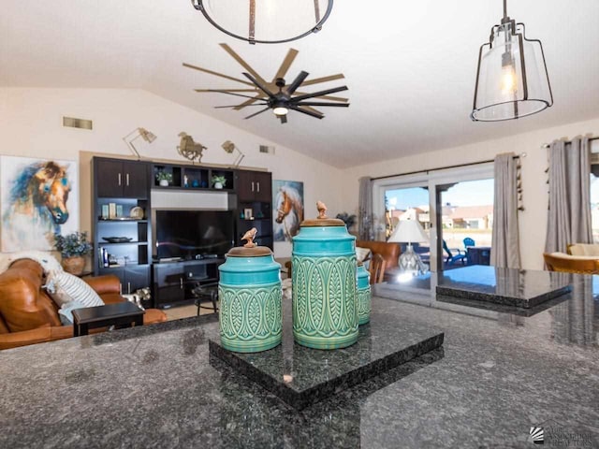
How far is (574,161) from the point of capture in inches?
160

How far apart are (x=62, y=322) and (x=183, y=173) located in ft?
10.8

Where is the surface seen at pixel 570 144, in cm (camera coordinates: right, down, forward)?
(332, -98, 414)

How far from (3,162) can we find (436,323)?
16.9 feet

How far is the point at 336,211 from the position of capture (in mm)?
7258

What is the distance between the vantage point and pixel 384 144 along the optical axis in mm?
5543

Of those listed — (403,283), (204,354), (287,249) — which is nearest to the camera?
(204,354)

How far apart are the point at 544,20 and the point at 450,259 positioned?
379 centimetres

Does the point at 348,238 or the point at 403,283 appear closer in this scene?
the point at 348,238

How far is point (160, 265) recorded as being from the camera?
4.81m

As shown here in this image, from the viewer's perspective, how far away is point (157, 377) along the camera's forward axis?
0.66 m

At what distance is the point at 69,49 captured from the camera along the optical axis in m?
3.47

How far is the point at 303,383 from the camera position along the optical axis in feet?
1.77

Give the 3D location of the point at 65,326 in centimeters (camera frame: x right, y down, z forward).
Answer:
(-139, 61, 201)

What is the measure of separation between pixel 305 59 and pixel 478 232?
3682mm

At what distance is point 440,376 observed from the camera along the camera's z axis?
0.64 metres

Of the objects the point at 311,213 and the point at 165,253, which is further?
the point at 311,213

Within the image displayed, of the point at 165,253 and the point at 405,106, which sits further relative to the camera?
the point at 165,253

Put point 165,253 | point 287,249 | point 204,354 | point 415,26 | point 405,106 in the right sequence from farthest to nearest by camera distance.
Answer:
1. point 287,249
2. point 165,253
3. point 405,106
4. point 415,26
5. point 204,354

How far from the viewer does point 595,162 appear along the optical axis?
13.3ft

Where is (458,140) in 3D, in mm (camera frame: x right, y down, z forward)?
(2368, -1250, 5047)

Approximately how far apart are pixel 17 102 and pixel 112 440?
5.26m

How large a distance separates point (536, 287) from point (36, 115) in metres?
5.45
